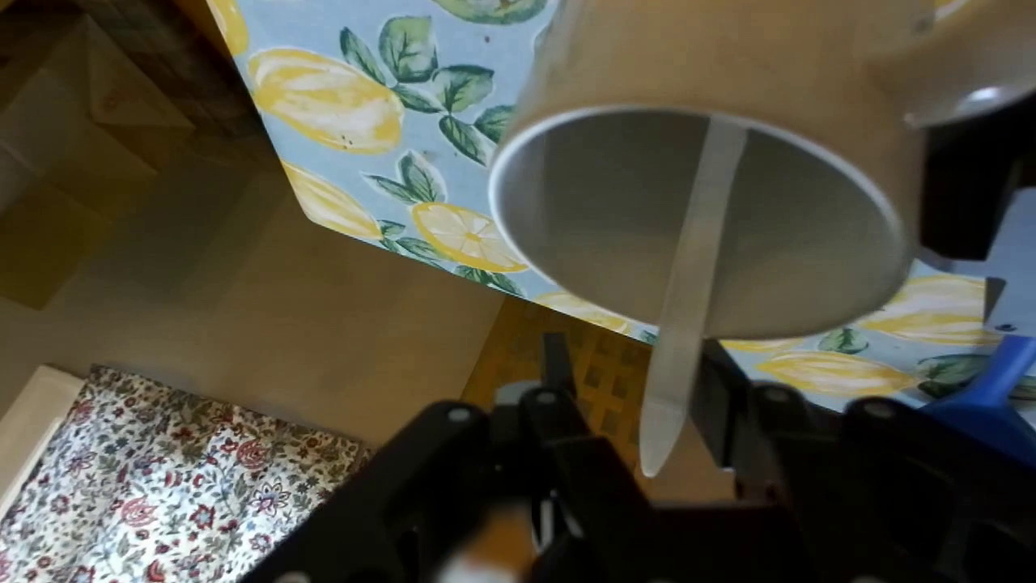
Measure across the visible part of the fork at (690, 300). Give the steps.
Real span ≈ 1.0 cm
Endpoints: (665, 295), (708, 305)
Span in pixels = √((708 − 665)² + (305 − 295)²) = 44 px
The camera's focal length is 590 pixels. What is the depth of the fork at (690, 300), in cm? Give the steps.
Distance = focal length × real span / span in pixels = 590 × 1.0 / 44 = 13.4 cm
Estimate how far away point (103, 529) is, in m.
1.006
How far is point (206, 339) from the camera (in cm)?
115.7
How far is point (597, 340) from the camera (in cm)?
107.4
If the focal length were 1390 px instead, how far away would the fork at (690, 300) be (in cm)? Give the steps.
Distance = focal length × real span / span in pixels = 1390 × 1.0 / 44 = 31.6 cm
